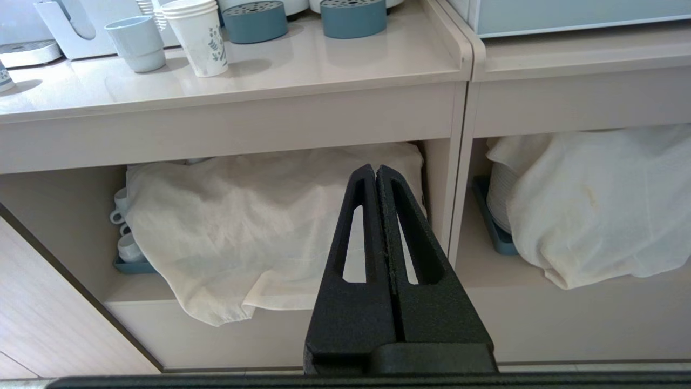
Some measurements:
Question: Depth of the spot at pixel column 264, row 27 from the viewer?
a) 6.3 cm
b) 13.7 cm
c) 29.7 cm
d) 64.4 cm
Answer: d)

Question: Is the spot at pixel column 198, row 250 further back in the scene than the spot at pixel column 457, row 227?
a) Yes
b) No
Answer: a)

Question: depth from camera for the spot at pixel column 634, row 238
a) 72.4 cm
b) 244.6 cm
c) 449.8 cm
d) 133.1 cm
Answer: a)

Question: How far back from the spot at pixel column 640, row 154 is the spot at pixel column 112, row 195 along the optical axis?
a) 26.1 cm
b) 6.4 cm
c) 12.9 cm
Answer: a)

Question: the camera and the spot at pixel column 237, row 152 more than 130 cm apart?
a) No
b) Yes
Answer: a)

